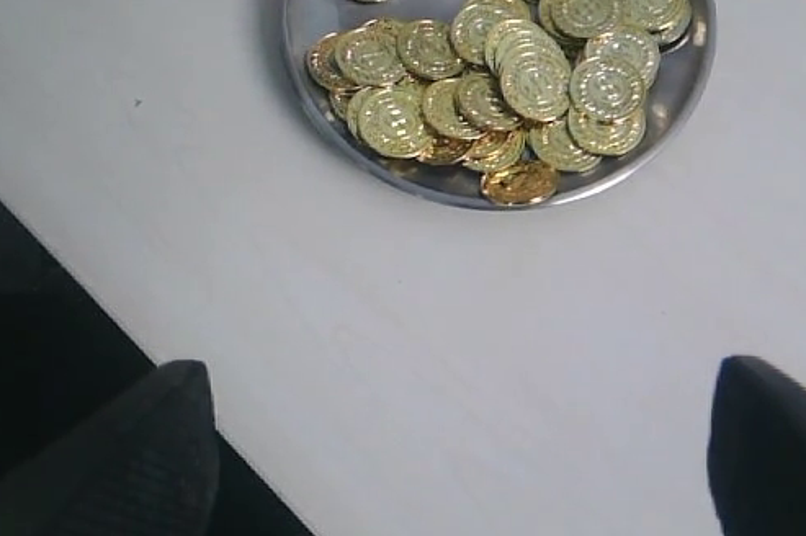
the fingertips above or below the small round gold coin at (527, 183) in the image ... below
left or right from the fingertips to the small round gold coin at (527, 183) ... right
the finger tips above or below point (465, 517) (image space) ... above
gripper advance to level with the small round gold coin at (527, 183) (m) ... 0.23
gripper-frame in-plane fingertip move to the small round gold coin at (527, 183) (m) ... 0.03 right / 0.05 down
